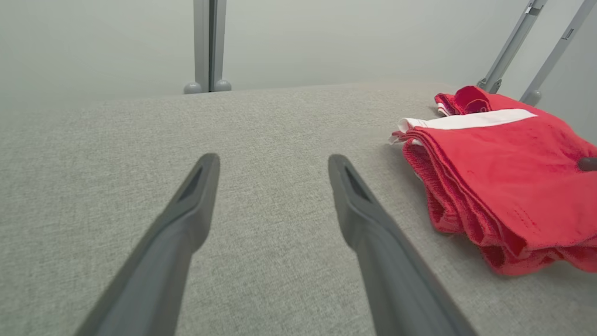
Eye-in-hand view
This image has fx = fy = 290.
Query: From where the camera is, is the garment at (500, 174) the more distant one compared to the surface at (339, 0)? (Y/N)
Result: N
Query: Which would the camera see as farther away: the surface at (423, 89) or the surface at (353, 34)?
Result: the surface at (353, 34)
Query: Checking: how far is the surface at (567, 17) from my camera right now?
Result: 868 millimetres
